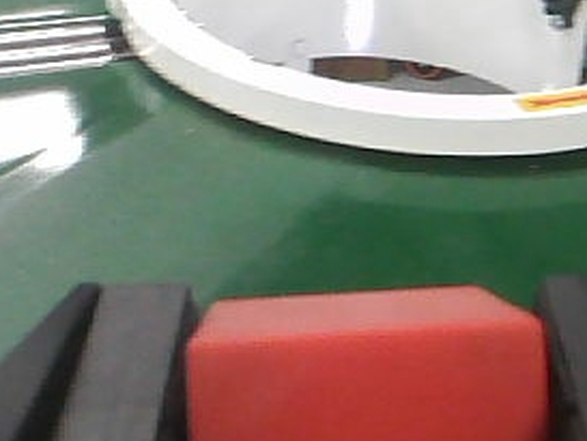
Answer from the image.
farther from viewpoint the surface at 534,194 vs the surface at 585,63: surface at 585,63
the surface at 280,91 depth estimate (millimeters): 794
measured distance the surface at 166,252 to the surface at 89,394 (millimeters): 585
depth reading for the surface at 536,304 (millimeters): 116
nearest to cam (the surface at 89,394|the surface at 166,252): surface at 89,394
